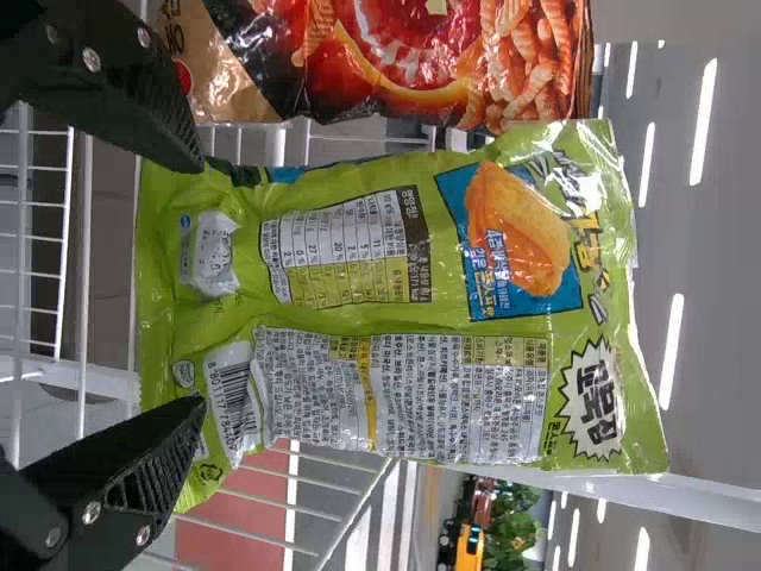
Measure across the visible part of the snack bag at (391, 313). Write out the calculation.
Real size ~ 22.1 cm
Endpoints: (140, 332), (630, 295)
Size in pixels = sqrt((630 - 140)**2 + (332 - 295)**2) = 491 px
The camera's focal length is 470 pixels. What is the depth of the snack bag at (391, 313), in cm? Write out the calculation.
Depth = focal length * real size / size in pixels = 470 * 22.1 / 491 = 21.2 cm
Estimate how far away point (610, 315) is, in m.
0.213
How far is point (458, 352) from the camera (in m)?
0.198
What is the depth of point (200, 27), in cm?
18.3
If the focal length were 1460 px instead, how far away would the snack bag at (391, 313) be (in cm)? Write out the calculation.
Depth = focal length * real size / size in pixels = 1460 * 22.1 / 491 = 65.7 cm
